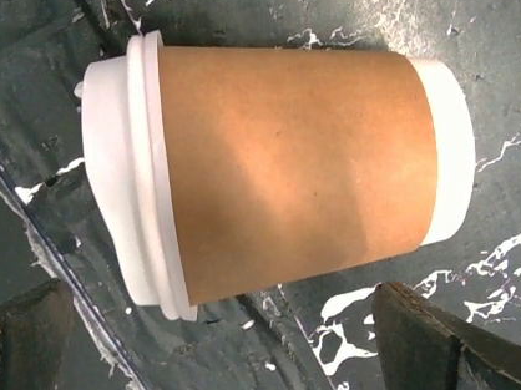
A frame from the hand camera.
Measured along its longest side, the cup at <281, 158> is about 10.7 centimeters.
